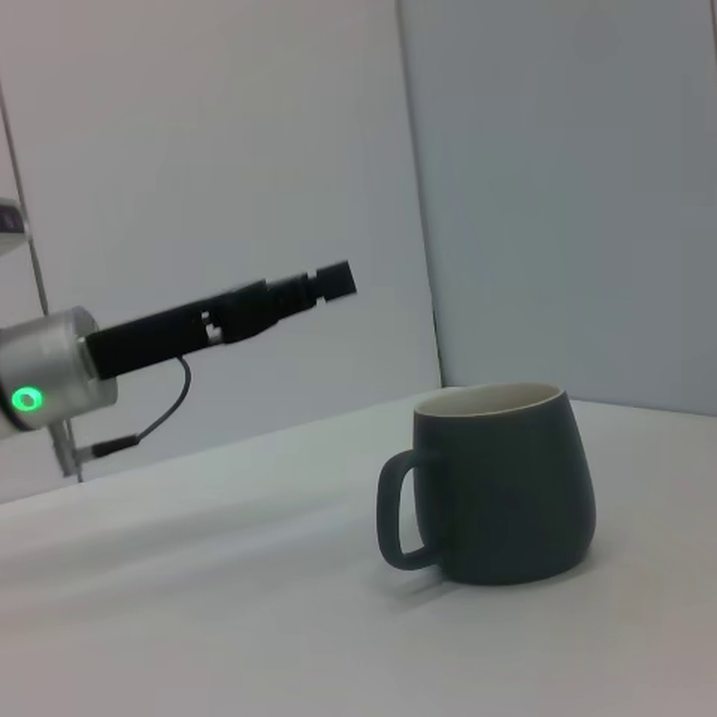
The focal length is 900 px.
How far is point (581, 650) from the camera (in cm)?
37.9
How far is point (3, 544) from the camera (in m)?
0.67
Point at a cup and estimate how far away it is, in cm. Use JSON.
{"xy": [498, 463], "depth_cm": 45.4}
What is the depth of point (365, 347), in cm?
96.8
